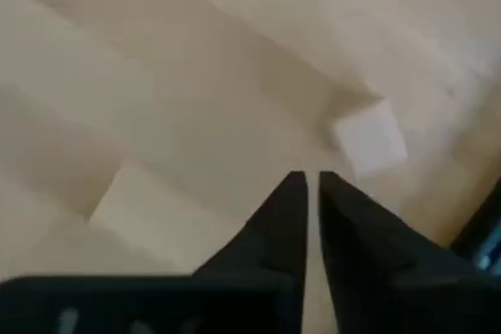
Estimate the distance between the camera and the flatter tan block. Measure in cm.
approx. 21 centimeters
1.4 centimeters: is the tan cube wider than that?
yes
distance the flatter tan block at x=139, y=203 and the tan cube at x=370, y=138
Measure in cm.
approx. 13 centimeters
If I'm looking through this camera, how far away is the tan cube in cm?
approx. 21 centimeters
